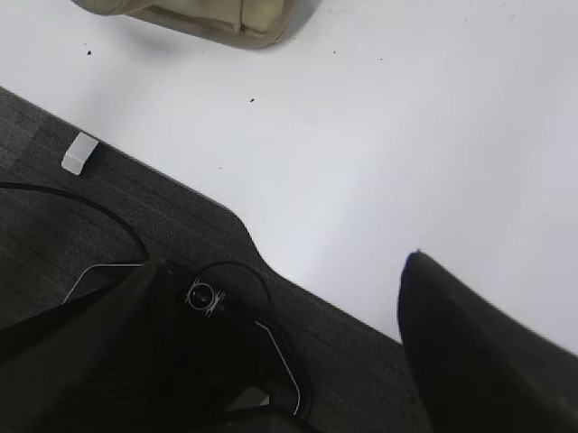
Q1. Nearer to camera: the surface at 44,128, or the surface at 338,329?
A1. The surface at 338,329.

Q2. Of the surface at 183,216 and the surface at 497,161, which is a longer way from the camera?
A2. The surface at 183,216.

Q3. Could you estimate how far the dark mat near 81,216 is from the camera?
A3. About 46 in.

